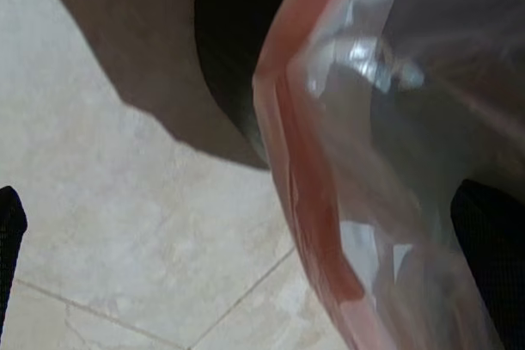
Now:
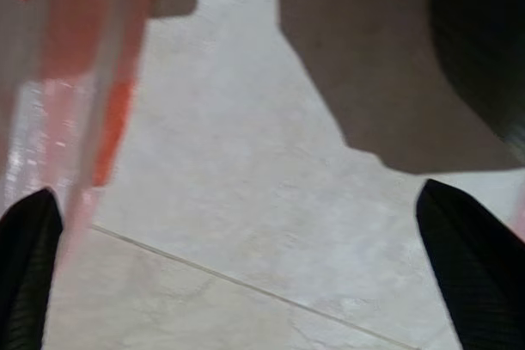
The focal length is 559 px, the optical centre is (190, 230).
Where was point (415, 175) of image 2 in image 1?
[183, 176]
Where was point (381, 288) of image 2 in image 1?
[153, 288]
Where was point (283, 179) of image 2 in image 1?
[60, 171]
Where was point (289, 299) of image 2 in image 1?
[65, 298]
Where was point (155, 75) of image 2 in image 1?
out of view
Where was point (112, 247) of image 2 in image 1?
out of view
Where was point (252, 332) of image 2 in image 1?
[26, 333]
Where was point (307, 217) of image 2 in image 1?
[83, 212]
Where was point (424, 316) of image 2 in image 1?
[192, 316]
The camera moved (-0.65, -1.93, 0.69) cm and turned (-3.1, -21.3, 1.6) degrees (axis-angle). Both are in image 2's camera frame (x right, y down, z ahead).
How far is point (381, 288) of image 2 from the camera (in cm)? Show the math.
Match in image 1: (153, 288)
Lens distortion: small
Corrected for the turn = (153, 288) rotated by (3.1, 21.3, -1.6) degrees = (367, 257)
Disparity in y = 257 - 288 = -31 px
Pixels from centre = 257 - 230 = 27 px
Depth = (focal length × move down - pixels from centre × move ahead) / disparity = (559 × (-1.93) - 27 × 0.69) / (-31) = (-1078.87 - 18.63) / (-31) = -1097.5 / (-31) = 35.4 cm
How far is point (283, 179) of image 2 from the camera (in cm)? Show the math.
Match in image 1: (60, 171)
Lens distortion: small
Corrected for the turn = (60, 171) rotated by (3.1, 21.3, -1.6) degrees = (268, 142)
Disparity in y = 142 - 179 = -37 px
Pixels from centre = 142 - 230 = -88 px
Depth = (focal length × move down - pixels from centre × move ahead) / disparity = (559 × (-1.93) - (-88) × 0.69) / (-37) = (-1078.87 - (-60.72)) / (-37) = -1018.15 / (-37) = 27.5 cm
